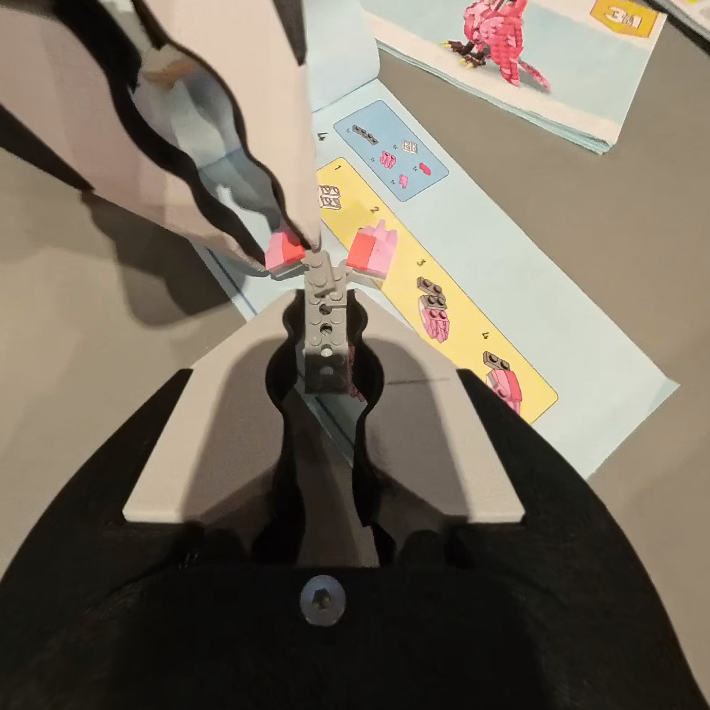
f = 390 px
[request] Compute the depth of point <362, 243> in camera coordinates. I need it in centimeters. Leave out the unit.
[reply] 14.8
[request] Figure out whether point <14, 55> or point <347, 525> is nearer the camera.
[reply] point <14, 55>
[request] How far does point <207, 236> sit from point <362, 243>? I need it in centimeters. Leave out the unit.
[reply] 5.7
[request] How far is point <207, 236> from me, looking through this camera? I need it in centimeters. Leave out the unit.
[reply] 12.3
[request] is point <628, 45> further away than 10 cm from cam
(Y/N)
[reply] Y
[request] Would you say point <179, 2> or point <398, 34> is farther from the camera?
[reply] point <398, 34>
